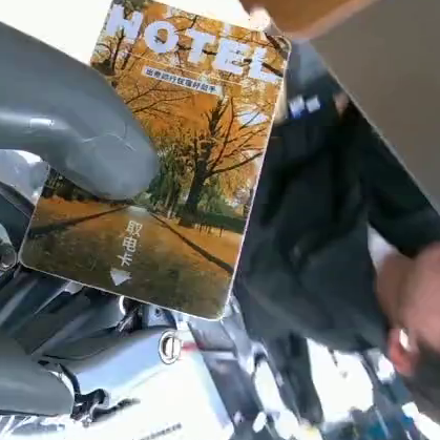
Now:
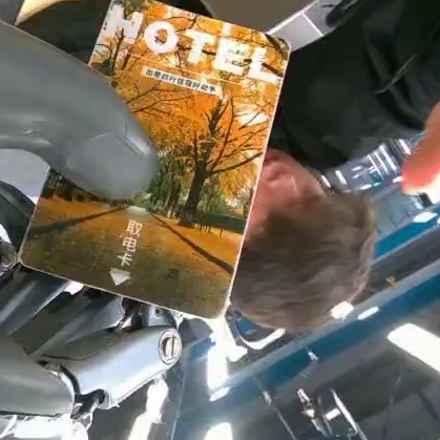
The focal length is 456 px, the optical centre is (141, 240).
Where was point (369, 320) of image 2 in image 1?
out of view
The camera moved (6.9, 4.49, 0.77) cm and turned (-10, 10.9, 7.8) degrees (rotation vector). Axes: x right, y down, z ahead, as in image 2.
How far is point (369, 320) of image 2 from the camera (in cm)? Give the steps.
Same point in image 1: out of view, so can't triangulate
Estimated depth: about 356.2 cm
